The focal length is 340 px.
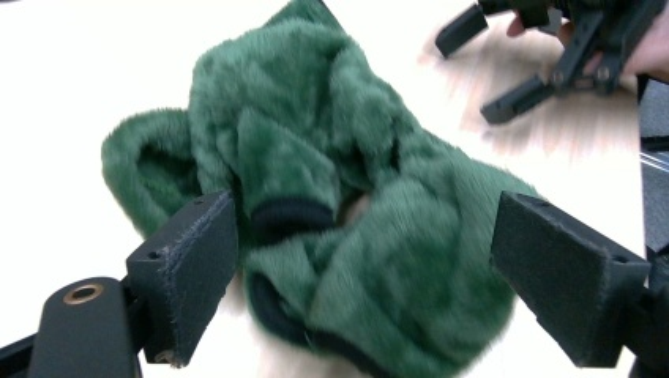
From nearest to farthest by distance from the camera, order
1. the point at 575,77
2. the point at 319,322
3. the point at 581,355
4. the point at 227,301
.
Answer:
1. the point at 581,355
2. the point at 319,322
3. the point at 227,301
4. the point at 575,77

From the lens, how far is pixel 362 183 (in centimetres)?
19.0

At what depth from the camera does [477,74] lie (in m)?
0.288

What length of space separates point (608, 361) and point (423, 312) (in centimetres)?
7.6

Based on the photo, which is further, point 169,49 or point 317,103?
point 169,49

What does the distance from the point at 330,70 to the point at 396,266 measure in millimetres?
108

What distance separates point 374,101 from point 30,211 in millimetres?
196

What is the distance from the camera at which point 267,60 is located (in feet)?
0.569

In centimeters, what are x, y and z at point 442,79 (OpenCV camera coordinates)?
(8.8, -9.0, 28.0)

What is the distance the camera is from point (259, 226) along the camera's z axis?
6.40 inches

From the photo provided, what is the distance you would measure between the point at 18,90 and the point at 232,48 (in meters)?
0.170

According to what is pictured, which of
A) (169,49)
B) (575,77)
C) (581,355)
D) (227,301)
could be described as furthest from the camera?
(169,49)

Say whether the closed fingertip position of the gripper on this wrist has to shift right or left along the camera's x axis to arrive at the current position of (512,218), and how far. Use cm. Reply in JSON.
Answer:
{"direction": "right", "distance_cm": 3.3}

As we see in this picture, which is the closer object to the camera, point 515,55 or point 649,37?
point 649,37

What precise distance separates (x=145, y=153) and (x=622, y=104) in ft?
1.176

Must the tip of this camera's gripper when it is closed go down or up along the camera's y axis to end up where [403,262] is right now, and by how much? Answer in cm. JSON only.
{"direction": "down", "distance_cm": 2.2}

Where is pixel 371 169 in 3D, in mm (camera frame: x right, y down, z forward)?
(19, -11, 181)

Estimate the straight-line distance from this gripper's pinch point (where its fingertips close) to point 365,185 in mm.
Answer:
78

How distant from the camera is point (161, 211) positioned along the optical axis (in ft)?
0.516

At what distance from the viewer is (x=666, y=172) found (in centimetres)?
107.1

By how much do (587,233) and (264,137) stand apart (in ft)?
0.437

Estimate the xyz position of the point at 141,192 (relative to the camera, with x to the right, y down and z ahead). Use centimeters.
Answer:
(-8.7, 0.2, 15.4)

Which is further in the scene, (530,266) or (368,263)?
(368,263)

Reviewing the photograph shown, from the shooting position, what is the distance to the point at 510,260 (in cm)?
8.2

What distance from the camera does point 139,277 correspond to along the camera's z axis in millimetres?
62

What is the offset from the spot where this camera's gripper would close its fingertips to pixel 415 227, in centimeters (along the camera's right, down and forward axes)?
(2.4, 0.8, 2.7)

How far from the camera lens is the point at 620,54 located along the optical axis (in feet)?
0.649
